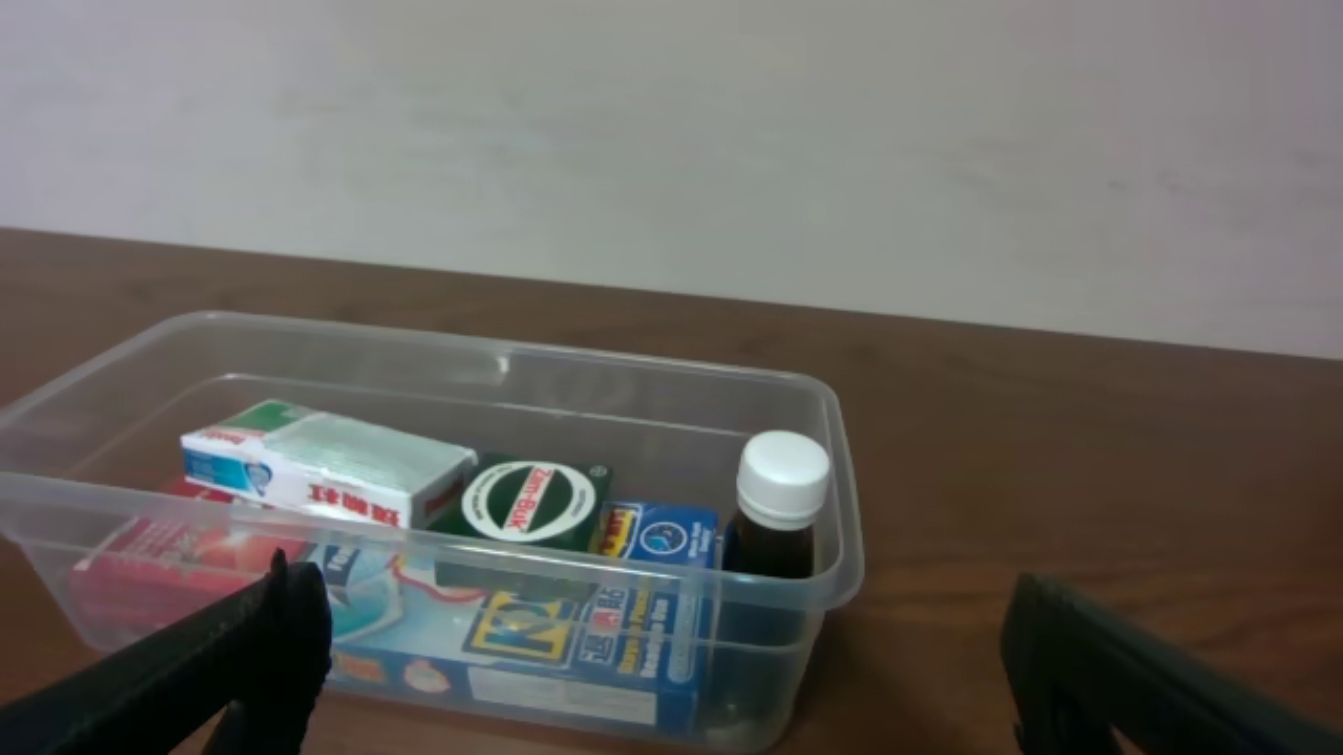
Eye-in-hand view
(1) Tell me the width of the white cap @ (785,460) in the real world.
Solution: Just about 3 centimeters.
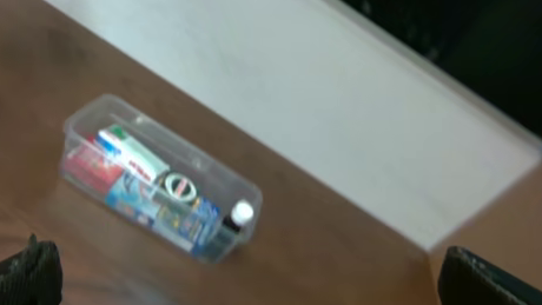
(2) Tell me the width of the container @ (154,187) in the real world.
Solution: Just about 16 centimeters.
